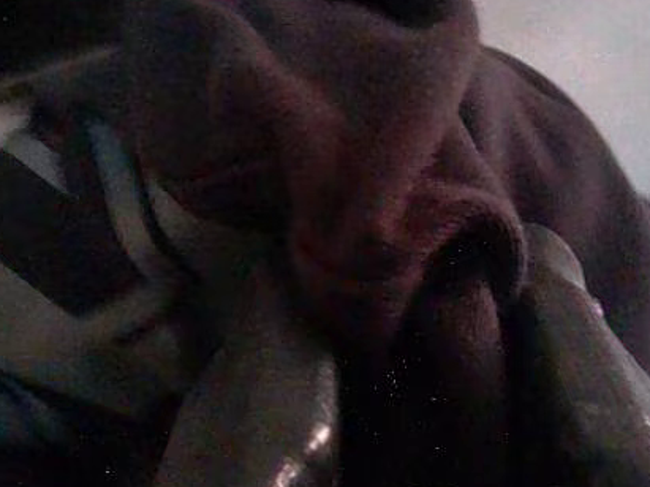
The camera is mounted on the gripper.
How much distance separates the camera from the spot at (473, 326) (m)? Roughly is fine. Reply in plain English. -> The spot at (473, 326) is at a depth of 0.06 meters.
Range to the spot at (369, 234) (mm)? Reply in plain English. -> The camera is separated from the spot at (369, 234) by 62 millimeters.
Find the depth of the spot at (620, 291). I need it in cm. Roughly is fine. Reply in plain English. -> The range from the camera to the spot at (620, 291) is 11 centimeters.
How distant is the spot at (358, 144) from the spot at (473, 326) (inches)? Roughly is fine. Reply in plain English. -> Measured point to point, the spot at (473, 326) and the spot at (358, 144) are 1 inch apart.
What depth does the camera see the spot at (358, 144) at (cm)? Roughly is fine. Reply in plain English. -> The spot at (358, 144) sits 7 centimeters from the camera.
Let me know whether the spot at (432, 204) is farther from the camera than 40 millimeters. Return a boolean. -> True
